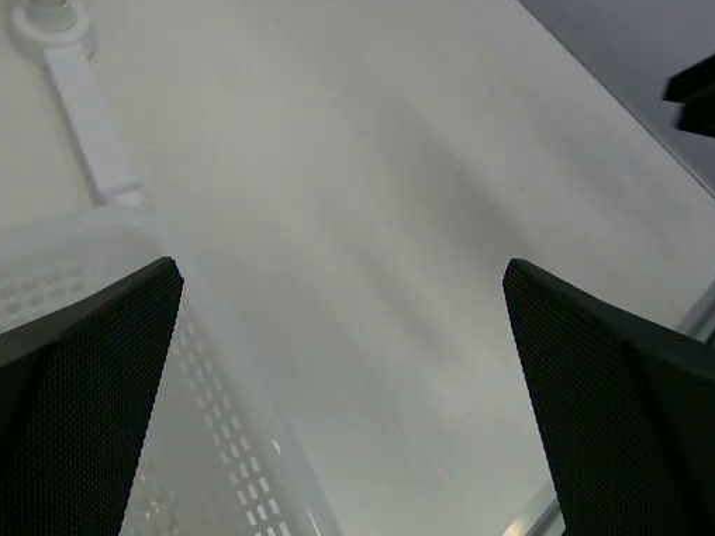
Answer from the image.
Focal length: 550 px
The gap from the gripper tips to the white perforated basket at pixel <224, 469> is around 182 mm.
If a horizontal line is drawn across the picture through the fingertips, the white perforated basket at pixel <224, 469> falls below it.
